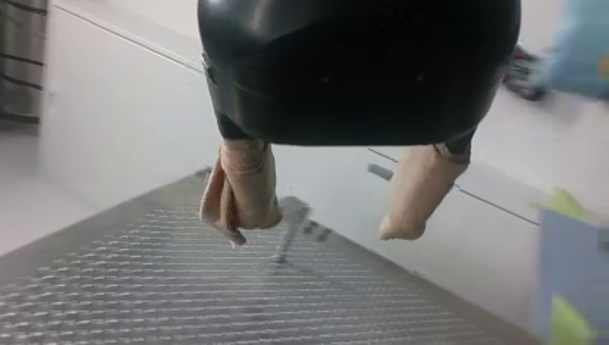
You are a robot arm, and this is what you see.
the thin post @ x=287, y=233 camera depth: 65.2 cm.
extra depth of the spot at x=496, y=270 over the spot at x=433, y=302: 44.5 cm.
more distant: the spot at x=193, y=25 or the spot at x=558, y=270: The spot at x=193, y=25.
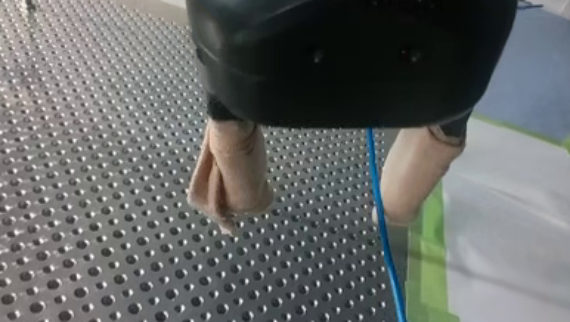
the spot at x=59, y=197 camera depth: 39.2 cm.
more distant: the spot at x=335, y=210 or the spot at x=8, y=201: The spot at x=335, y=210.
